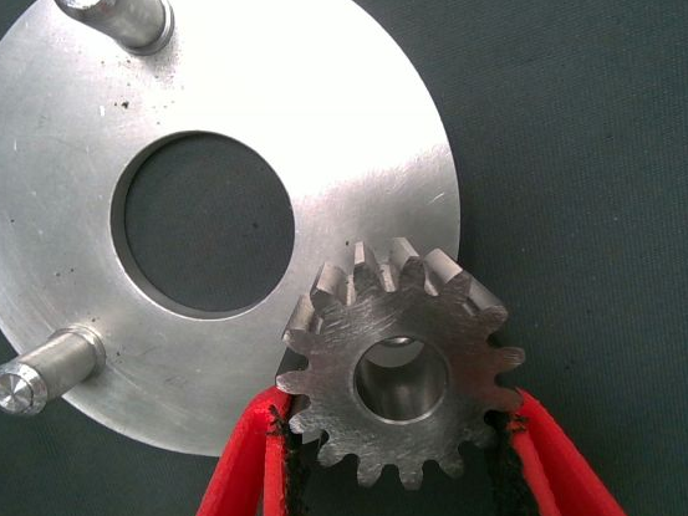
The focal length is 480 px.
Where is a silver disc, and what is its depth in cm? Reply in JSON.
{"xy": [274, 64], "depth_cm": 11.7}
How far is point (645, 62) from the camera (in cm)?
12.0
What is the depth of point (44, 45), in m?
0.12
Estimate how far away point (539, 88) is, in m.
0.12
